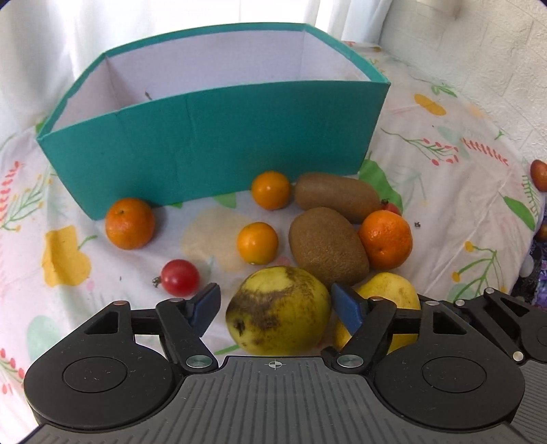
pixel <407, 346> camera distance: 0.062 metres
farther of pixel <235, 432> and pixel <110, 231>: Pixel <110, 231>
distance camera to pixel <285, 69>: 0.329 metres
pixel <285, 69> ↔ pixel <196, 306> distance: 0.354 metres
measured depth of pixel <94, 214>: 0.202 metres
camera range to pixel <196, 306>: 0.101 metres
